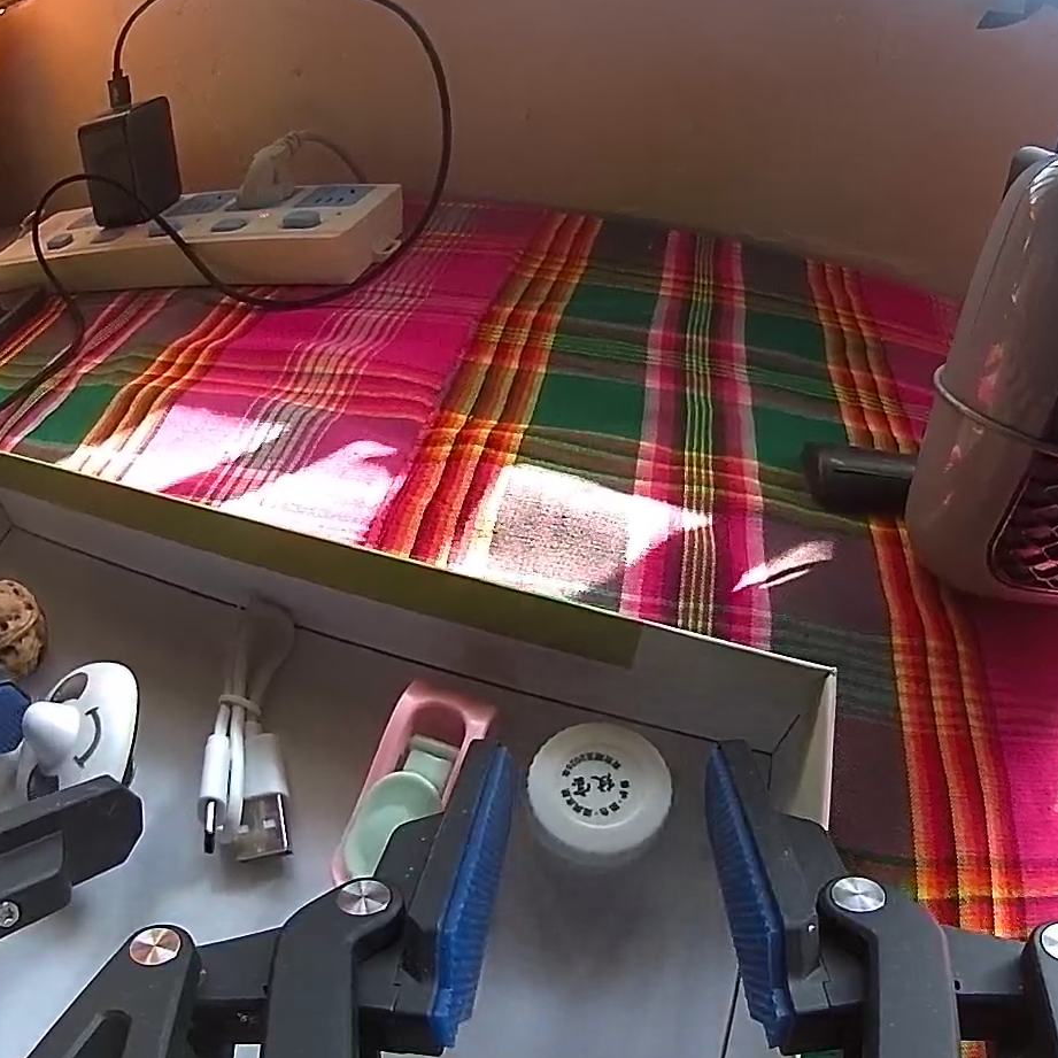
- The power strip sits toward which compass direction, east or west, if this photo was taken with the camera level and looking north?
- West
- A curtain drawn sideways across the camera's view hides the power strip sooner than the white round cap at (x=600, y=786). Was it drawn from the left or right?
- Left
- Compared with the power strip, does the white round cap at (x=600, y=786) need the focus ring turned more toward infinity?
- No
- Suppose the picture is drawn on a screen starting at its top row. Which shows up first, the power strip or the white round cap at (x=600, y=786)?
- The power strip
